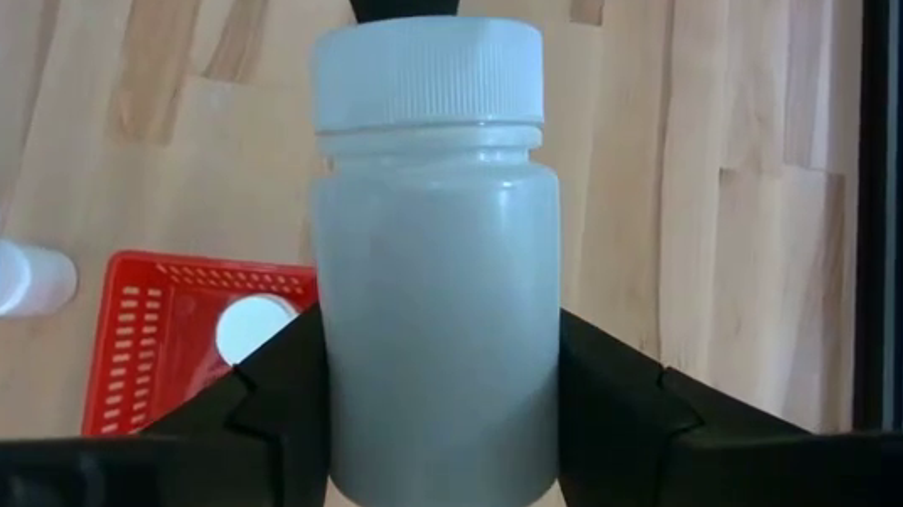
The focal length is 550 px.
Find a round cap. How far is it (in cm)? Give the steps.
Pixel: (432, 69)
Edges: (312, 77), (541, 68)
Apparent size = √((541 - 312)² + (77 - 68)²) = 229 px
Real size ≈ 3.4 cm
Distance = focal length · real size / apparent size = 550 · 3.4 / 229 = 8.2 cm
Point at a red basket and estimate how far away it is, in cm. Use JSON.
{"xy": [169, 292], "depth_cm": 31.9}
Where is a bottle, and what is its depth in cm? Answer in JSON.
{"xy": [435, 206], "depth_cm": 7.6}
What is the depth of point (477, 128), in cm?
7.6
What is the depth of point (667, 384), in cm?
7.1
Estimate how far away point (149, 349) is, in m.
0.308
